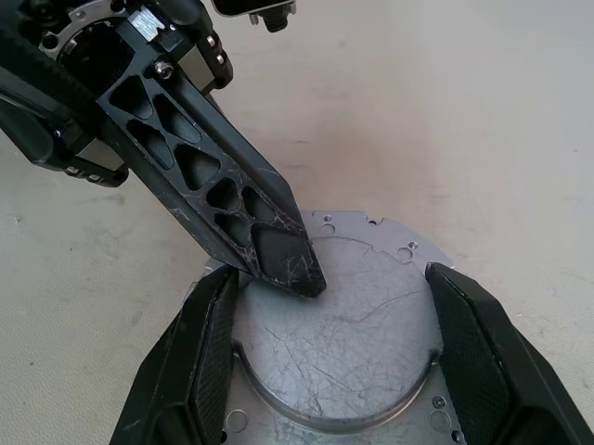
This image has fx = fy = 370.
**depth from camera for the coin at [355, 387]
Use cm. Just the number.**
not in the image

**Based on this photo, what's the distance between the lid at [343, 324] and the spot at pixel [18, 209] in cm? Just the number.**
16.1

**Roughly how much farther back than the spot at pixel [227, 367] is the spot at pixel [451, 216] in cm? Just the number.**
6.1

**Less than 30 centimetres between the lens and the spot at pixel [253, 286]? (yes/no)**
yes

